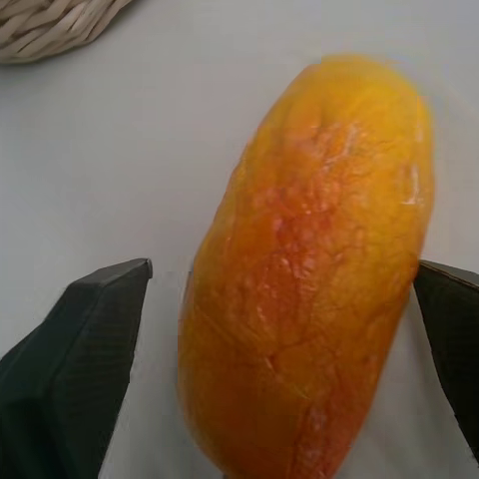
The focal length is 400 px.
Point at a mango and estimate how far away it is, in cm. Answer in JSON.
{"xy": [307, 269], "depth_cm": 6.9}
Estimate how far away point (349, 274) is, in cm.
7.0
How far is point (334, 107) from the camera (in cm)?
8.0
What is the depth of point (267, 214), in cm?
7.6
